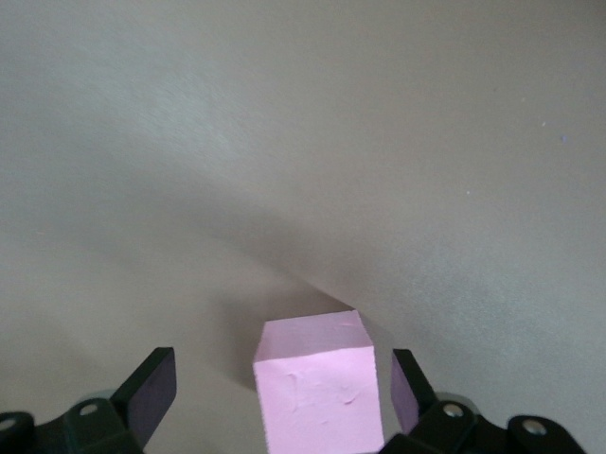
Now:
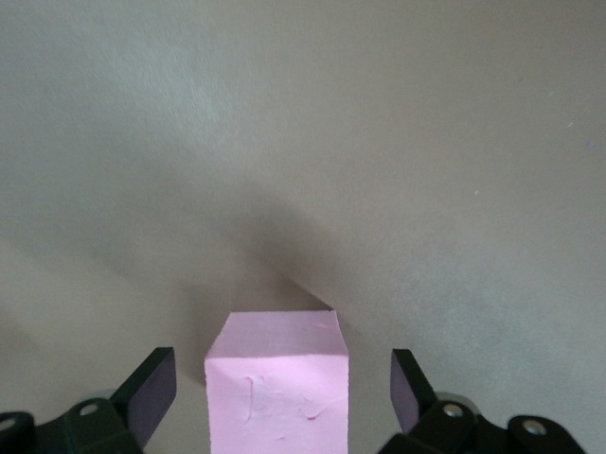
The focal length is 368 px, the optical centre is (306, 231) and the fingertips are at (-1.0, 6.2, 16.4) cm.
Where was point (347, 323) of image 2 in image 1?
[368, 319]
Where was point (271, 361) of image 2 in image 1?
[309, 359]
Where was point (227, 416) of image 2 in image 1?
[278, 409]
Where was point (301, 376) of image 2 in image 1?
[335, 368]
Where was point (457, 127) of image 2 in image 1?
[444, 137]
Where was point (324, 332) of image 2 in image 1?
[349, 329]
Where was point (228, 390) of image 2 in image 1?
[276, 386]
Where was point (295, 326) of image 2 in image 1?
[324, 327]
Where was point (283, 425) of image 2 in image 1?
[325, 411]
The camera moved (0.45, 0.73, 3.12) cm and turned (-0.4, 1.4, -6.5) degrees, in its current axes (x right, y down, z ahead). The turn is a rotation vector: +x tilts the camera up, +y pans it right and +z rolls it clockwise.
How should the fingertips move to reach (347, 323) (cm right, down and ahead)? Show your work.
In image 1: (368, 319)
Lens distortion: small
Corrected for the turn = (368, 319) rotated by (0.4, -1.4, 6.5) degrees = (349, 322)
Disparity in x = 349 - 347 = 2 px, too small to triangulate
Depth ~ 21.9 cm
Right of the camera = (x - centre x) * depth / focal length = (347 - 306) * 21.9 / 368 = 2.4 cm
Down from the camera = (y - centre y) * depth / focal length = (323 - 231) * 21.9 / 368 = 5.5 cm
From the fingertips = (right, down, depth) - fingertips = (2.4, 5.5, 21.9) - (-1.0, 6.2, 16.4) = (3.4, -0.7, 5.5) cm
Is that point where the fingertips would close? no
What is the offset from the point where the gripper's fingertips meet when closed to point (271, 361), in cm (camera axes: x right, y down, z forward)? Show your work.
In image 1: (309, 359)
Lens distortion: small
Corrected for the turn = (309, 359) rotated by (0.4, -1.4, 6.5) degrees = (286, 355)
Disparity in x = 286 - 271 = 15 px
Pixels from centre = 286 - 306 = -20 px
Depth = (focal length * move right - pixels from centre * move ahead) / disparity = (368 * 0.45 - (-20) * 3.12) / 15 = (165.6 - (-62.4)) / 15 = 228 / 15 = 15.2 cm
Right of the camera = (x - centre x) * depth / focal length = (271 - 306) * 15.2 / 368 = -1.4 cm
Down from the camera = (y - centre y) * depth / focal length = (361 - 231) * 15.2 / 368 = 5.4 cm
From the fingertips = (right, down, depth) - fingertips = (-1.4, 5.4, 15.2) - (-1.0, 6.2, 16.4) = (-0.4, -0.8, -1.2) cm
Is that point where the fingertips would close? yes
